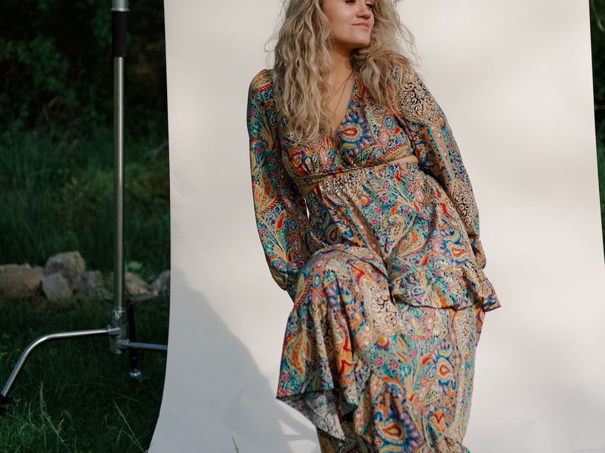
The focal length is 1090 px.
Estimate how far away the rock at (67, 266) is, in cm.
447.3
